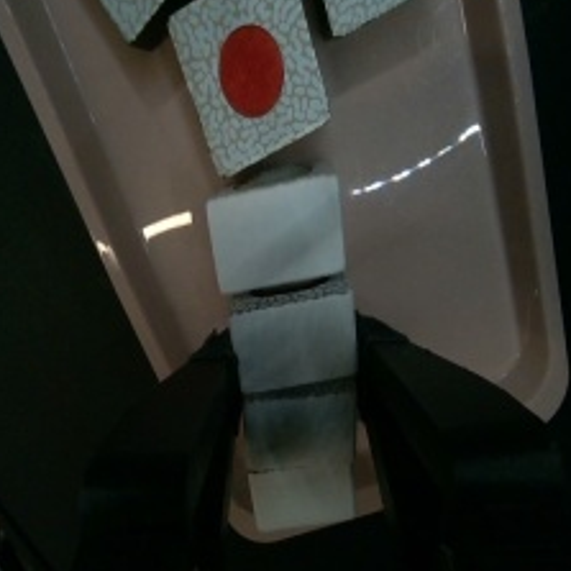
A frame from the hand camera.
Calculate the distance from the white sushi roll near [277, 236] to the pink tray near [498, 270].
1) 6.1 cm
2) 3.6 cm
3) 10.2 cm
Answer: 3) 10.2 cm
Calculate the distance from pixel [37, 498] to pixel [216, 16].
1) 36.3 cm
2) 18.3 cm
Answer: 2) 18.3 cm
Calculate the distance from pixel [431, 167] to pixel [131, 334].
1) 7.1 cm
2) 13.2 cm
3) 24.4 cm
Answer: 2) 13.2 cm
Calculate the distance from pixel [208, 377] to pixel [359, 60].
1) 10.1 cm
2) 5.2 cm
Answer: 1) 10.1 cm
From the camera, how far is the white sushi roll near [277, 236]?
1) 19.3 cm
2) 3.8 cm
3) 6.6 cm
4) 11.3 cm
Answer: 4) 11.3 cm
In terms of distance to the camera, which is greater: pixel [208, 377] or pixel [431, 167]?
1) pixel [208, 377]
2) pixel [431, 167]
Answer: 2) pixel [431, 167]
How do pixel [216, 16] and pixel [359, 60] compare, which is closer to the camera?
1) pixel [216, 16]
2) pixel [359, 60]
Answer: 1) pixel [216, 16]
